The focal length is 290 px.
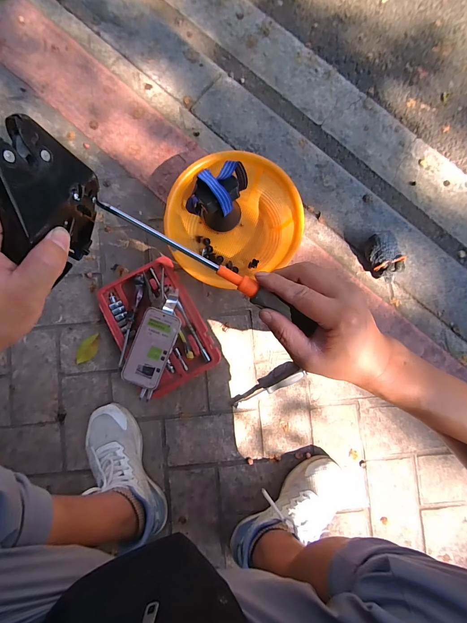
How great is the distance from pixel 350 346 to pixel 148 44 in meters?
0.888

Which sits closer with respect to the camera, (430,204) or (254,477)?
(254,477)

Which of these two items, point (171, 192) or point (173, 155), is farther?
point (173, 155)

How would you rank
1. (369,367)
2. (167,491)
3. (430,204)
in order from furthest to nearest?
1. (430,204)
2. (167,491)
3. (369,367)

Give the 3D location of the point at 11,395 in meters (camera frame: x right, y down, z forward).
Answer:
(-0.486, 0.184, 0.634)

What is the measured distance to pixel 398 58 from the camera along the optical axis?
81.1cm

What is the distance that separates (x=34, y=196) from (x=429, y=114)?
102.3 centimetres

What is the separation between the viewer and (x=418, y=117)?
800 millimetres

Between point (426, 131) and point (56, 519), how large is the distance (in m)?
1.166

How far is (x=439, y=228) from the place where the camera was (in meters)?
0.774

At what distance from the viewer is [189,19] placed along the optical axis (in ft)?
2.674

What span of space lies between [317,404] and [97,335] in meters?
0.509

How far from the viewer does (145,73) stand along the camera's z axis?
69.5cm

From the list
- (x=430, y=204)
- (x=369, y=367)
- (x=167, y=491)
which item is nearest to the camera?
(x=369, y=367)

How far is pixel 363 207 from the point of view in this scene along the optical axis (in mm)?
681

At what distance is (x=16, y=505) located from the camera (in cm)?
29.8

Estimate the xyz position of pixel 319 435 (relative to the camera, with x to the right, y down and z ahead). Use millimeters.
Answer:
(188, 272, 635)

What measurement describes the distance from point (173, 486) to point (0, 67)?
3.462ft

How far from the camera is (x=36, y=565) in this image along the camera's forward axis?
301 millimetres

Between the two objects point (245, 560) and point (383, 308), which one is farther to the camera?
point (383, 308)

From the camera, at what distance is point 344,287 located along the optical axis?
0.248 m

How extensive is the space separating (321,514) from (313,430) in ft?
0.514

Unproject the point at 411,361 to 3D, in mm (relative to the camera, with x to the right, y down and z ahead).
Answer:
(174, 49, 282)
